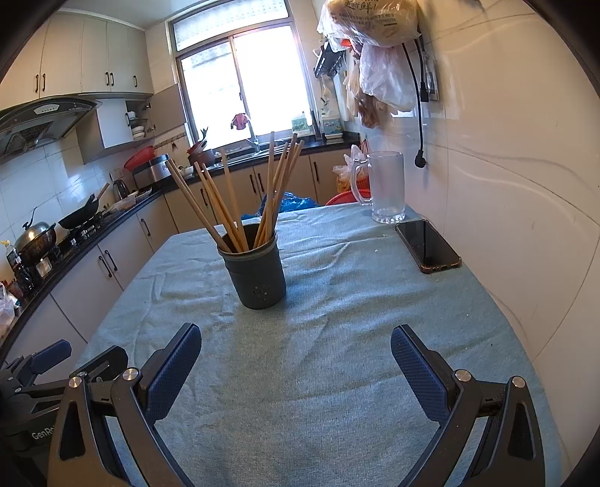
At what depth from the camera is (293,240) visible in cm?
48.5

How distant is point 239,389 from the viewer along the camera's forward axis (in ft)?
0.72

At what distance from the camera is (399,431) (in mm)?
149

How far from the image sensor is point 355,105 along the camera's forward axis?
848 mm

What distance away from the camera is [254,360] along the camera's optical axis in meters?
0.25

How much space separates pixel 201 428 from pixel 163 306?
0.25 meters

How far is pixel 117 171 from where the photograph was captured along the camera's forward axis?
1.46 m

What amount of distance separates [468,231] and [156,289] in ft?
2.39

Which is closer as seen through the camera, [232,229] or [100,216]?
[232,229]

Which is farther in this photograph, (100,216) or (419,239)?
(100,216)

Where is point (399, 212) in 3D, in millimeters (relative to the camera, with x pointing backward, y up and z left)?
(-468, 102, -228)

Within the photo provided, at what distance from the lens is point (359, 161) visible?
0.46m

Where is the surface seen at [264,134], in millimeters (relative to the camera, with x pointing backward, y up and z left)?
(-1830, 1108, 279)

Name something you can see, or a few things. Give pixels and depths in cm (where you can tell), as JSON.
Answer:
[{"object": "glass mug", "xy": [386, 187]}, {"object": "dark grey perforated utensil holder", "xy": [257, 275], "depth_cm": 29.5}, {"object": "black phone", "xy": [427, 246], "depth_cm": 36.2}]

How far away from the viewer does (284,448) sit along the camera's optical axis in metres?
0.16

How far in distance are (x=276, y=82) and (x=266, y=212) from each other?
1.98 meters

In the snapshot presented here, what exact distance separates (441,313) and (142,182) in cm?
187.2

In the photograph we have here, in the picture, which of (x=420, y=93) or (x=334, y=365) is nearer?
(x=334, y=365)
